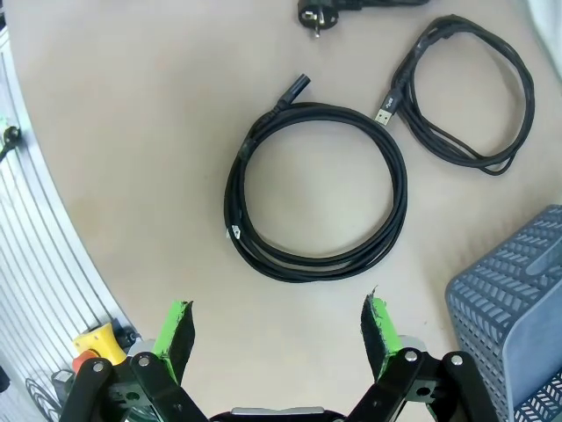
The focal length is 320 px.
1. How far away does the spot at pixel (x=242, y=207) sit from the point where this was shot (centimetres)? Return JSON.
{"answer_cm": 28.0}
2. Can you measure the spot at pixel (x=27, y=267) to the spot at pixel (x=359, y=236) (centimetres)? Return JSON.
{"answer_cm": 54.6}
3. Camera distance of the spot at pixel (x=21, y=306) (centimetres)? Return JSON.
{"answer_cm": 43.9}
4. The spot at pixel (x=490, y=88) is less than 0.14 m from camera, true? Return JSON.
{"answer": false}
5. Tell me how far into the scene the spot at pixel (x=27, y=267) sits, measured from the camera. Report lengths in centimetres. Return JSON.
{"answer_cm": 42.9}
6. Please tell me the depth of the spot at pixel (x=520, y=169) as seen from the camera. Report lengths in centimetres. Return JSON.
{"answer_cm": 28.4}
